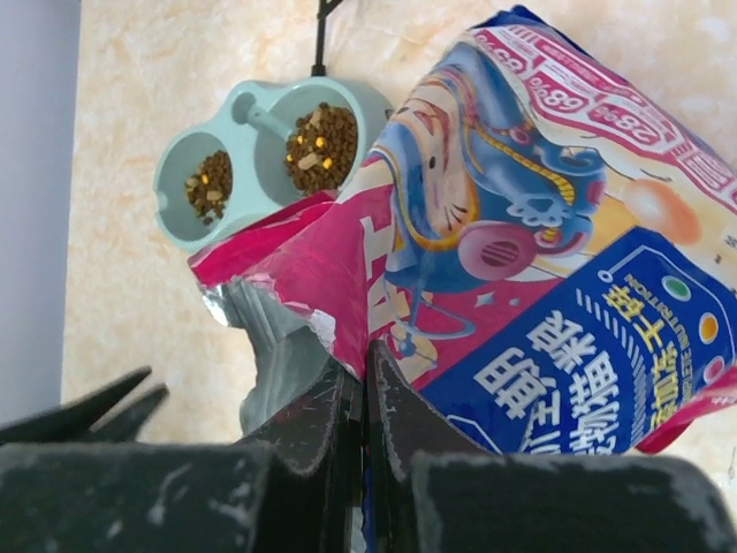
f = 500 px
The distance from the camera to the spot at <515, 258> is 18.7 centimeters.
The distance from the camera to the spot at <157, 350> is 64.1 centimeters.
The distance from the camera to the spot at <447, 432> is 8.0 centimeters.
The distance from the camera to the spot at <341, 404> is 9.3 centimeters.
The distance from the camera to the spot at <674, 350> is 19.2 centimeters.
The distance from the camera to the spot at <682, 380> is 19.5 centimeters.
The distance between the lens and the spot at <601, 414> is 17.3 centimeters.
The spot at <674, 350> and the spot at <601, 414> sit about 4.6 centimeters from each other.
